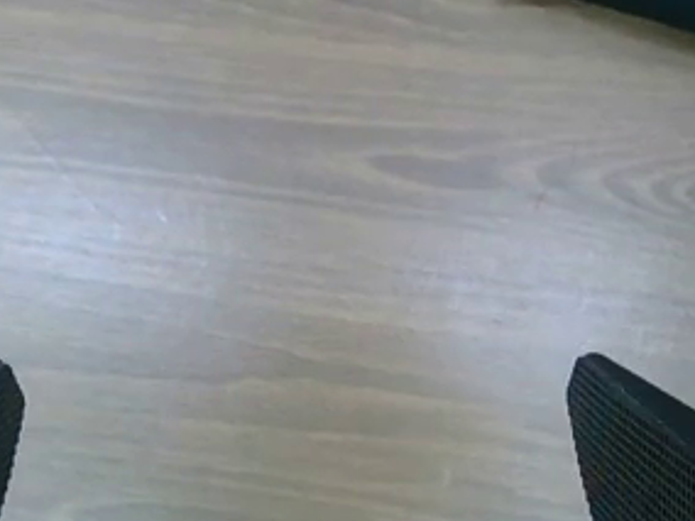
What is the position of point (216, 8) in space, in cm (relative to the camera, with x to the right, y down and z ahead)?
(-4.7, -9.0, 34.2)

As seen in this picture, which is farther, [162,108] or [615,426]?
[162,108]

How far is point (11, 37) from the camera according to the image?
345mm

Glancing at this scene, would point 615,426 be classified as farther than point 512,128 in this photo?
No

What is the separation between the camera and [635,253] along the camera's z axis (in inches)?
12.99

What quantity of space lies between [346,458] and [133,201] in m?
0.12

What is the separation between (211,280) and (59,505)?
94 mm

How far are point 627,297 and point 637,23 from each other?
0.10 metres

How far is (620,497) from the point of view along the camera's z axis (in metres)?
0.13

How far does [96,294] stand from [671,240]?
7.81 inches

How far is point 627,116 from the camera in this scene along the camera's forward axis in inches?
13.12

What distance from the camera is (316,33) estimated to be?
34.0 cm

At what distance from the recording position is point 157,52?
342 mm

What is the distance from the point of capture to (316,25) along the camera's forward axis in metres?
0.34

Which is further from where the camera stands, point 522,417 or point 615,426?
point 522,417

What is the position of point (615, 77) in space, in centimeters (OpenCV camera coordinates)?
(9.2, -6.3, 33.4)

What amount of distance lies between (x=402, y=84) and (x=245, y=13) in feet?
0.20

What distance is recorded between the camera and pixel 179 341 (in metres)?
0.33

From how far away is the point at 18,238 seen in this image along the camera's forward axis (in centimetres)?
33.9

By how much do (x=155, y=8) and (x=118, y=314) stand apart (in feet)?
0.36

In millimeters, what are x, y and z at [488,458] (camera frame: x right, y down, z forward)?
(47, 67, 327)
